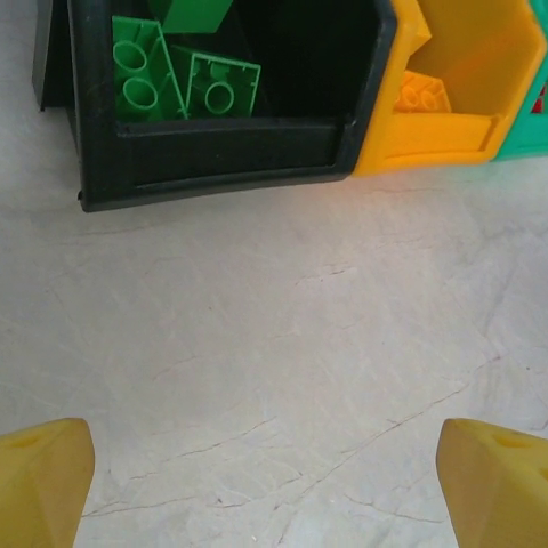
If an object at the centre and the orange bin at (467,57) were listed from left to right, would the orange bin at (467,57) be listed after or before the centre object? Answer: after
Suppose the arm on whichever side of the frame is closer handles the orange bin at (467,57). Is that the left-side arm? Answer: no
